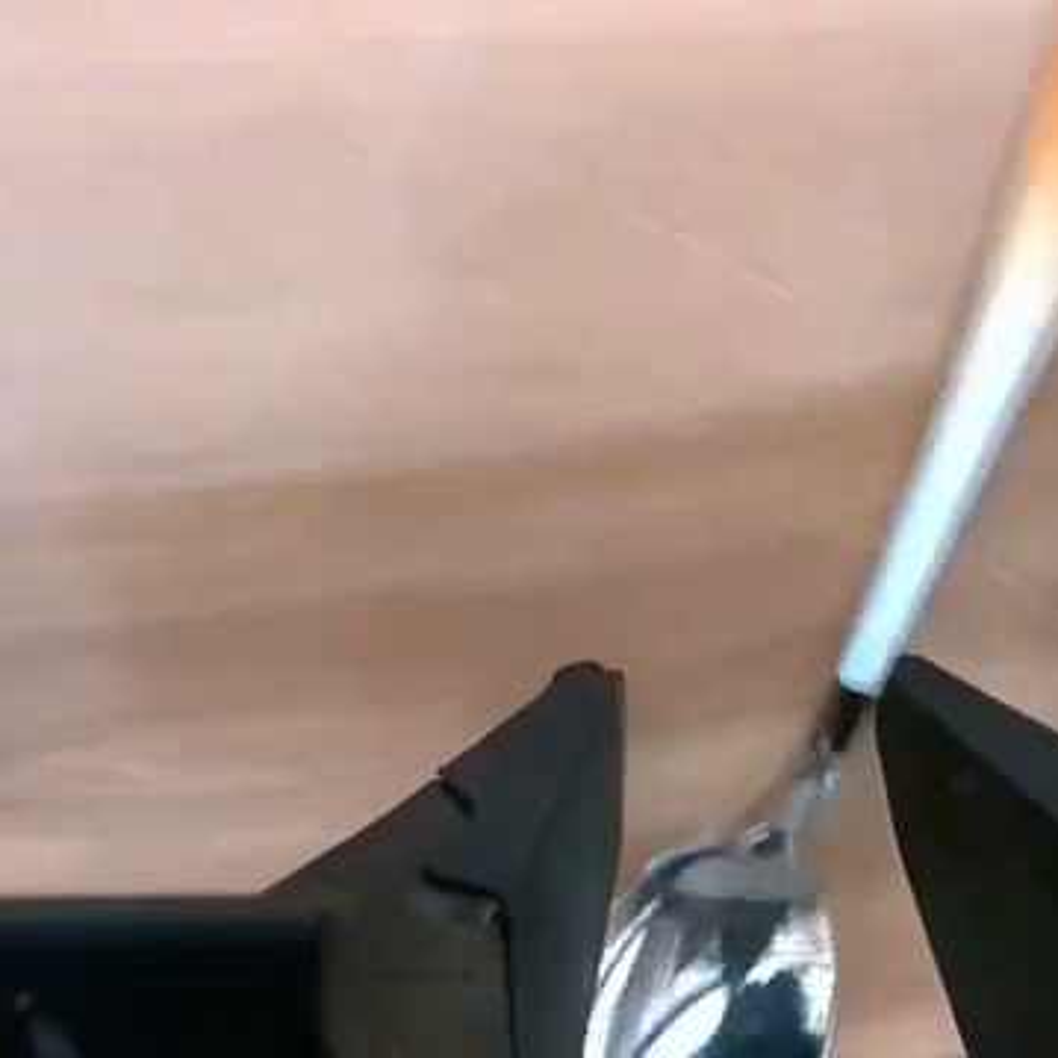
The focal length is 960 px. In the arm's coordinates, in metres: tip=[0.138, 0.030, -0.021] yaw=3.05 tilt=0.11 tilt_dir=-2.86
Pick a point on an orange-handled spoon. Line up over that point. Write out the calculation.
Orange-handled spoon: at (923, 529)
Going straight down, the gripper lands at: (759, 693)
Gap right in the picture ≈ 0.017 m
Gap up in the picture ≈ 0.020 m
Picture right, in the arm's axes = (cos(yaw), sin(yaw)) = (cos(3.05), sin(3.05)) = (-0.996, 0.091)
Picture up, in the arm's axes = (-sin(yaw), cos(yaw)) = (-0.091, -0.996)
Move = gap right × picture right + gap up × picture up = 0.017 × (-0.996, 0.091) + 0.020 × (-0.091, -0.996) = (-0.019, -0.018) m
Target = tip + move = (0.138, 0.030) + (-0.019, -0.018) = (0.119, 0.012) m
Length of the move = √((-0.019)² + (-0.018)²) = 0.026 m
Lined up before moving (within 0.02 m)? 0.026 ≥ 0.02, so no
